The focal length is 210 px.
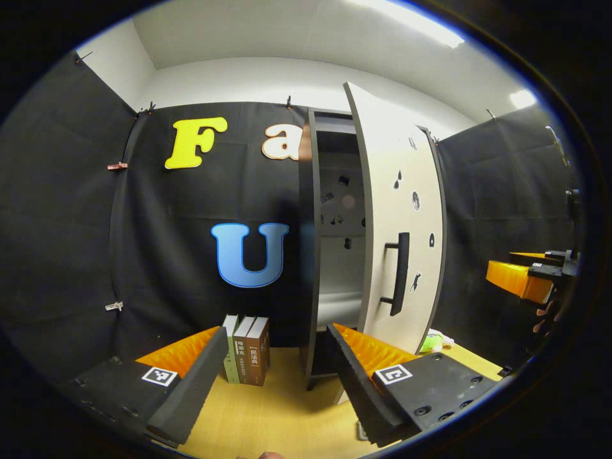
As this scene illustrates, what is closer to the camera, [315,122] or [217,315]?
[315,122]

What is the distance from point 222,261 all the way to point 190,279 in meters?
0.176

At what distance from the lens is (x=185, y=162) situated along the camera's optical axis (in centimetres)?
74.9

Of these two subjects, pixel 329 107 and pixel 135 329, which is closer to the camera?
pixel 135 329

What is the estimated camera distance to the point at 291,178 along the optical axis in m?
0.886

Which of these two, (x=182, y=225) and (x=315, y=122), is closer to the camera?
(x=315, y=122)

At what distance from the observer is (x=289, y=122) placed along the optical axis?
2.967 ft

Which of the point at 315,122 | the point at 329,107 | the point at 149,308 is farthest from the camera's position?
the point at 329,107

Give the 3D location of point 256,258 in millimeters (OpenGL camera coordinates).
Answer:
(-208, -141, -839)

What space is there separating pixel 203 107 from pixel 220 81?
0.925ft

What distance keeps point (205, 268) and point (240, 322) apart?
313mm

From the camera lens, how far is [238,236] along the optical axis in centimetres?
81.2

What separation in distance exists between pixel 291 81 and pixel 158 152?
35.27 inches

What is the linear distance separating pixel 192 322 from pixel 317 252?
73.7 cm

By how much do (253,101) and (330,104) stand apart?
44.0 cm

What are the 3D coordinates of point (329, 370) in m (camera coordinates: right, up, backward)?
(0.092, -0.477, -0.473)

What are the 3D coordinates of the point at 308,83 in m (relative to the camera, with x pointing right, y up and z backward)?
(0.066, 1.024, -0.957)

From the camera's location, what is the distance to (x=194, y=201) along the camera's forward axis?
0.768 meters

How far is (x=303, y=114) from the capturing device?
36.58 inches

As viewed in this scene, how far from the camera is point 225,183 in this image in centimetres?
81.0

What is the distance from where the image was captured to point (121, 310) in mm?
537

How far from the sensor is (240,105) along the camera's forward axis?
837 millimetres

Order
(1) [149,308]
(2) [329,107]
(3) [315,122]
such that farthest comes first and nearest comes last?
(2) [329,107]
(1) [149,308]
(3) [315,122]
